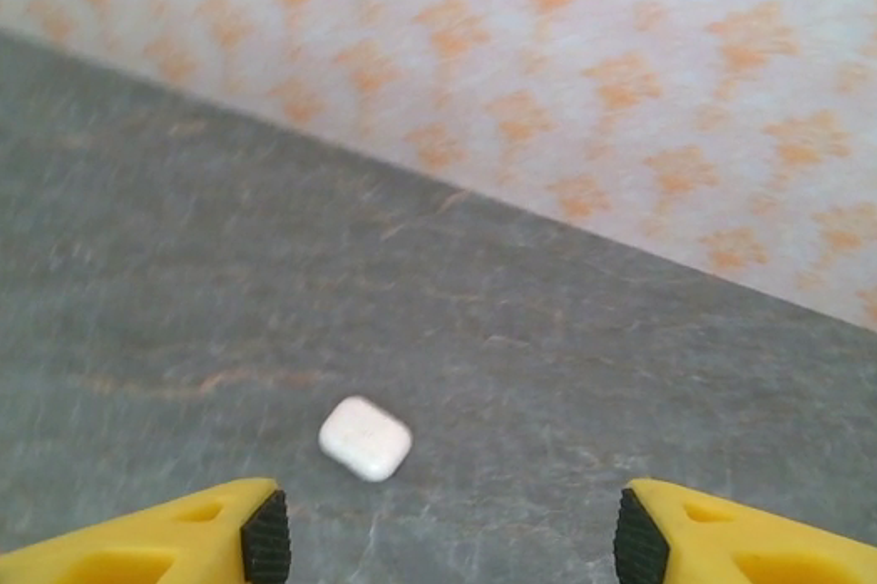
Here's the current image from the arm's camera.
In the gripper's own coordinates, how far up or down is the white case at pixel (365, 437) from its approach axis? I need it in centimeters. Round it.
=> Down by 23 cm.
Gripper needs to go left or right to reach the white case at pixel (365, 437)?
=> Left.
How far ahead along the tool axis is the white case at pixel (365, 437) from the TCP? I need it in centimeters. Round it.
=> Roughly 28 cm.
